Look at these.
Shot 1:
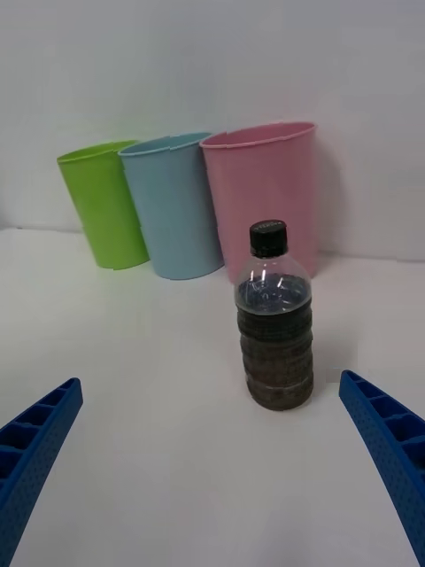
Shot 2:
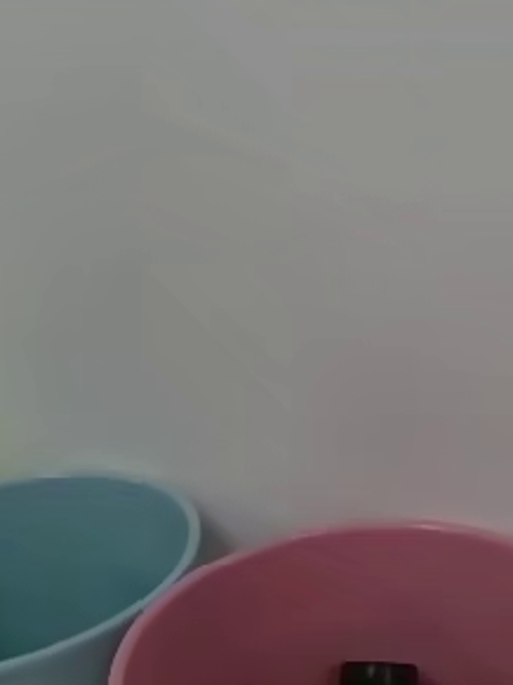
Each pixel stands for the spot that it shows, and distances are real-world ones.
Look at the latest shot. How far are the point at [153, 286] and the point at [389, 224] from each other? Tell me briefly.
Somewhere around 11 centimetres.
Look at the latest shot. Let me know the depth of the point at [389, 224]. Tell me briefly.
It's 34 centimetres away.
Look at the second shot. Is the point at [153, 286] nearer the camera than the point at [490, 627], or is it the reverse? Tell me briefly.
The point at [490, 627].
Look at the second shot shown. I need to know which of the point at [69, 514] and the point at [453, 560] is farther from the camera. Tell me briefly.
That would be the point at [69, 514].
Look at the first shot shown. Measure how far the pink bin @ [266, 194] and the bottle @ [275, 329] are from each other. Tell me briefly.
I'd say 23 centimetres.
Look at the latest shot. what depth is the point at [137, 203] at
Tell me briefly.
It's roughly 39 centimetres from the lens.
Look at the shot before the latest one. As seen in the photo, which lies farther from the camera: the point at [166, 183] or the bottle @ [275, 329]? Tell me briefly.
It's the point at [166, 183].
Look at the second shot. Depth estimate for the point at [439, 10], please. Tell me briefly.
Looks like 31 centimetres.
